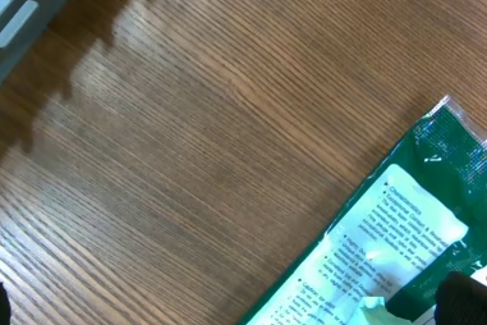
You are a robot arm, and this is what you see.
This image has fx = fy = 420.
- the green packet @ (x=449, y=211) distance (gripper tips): 17cm.
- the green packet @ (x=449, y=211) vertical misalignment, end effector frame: 5cm down.
